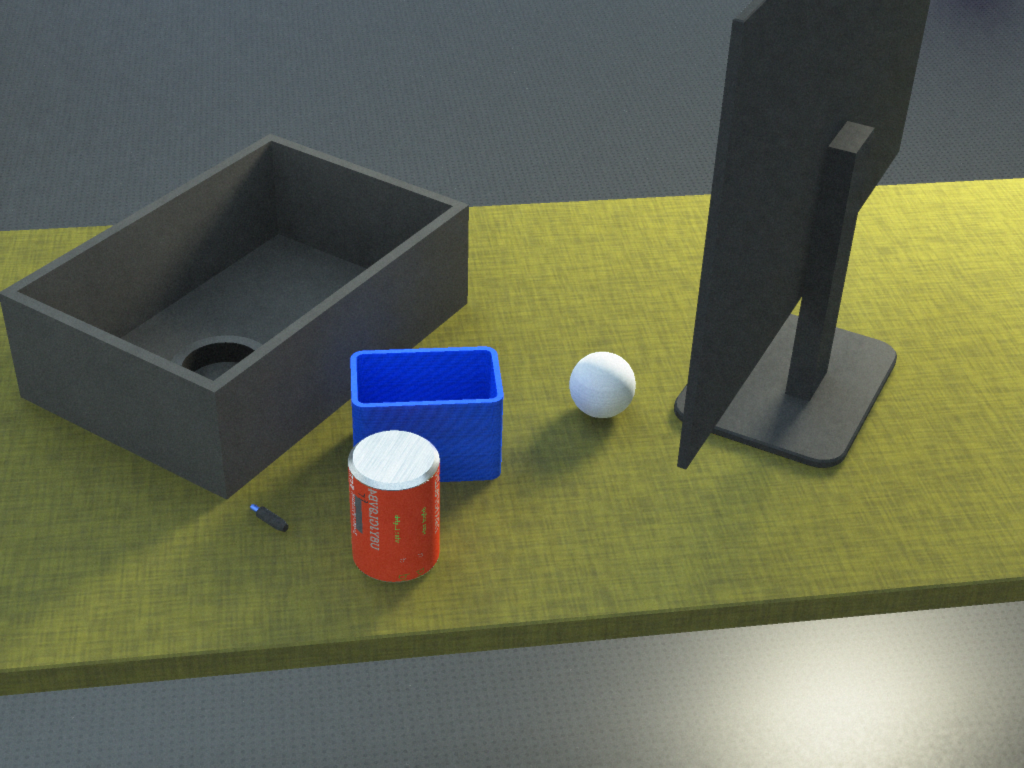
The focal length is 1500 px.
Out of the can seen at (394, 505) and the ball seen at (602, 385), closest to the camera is the can.
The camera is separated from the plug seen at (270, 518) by 1.29 m.
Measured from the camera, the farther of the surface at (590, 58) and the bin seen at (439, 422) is the surface at (590, 58).
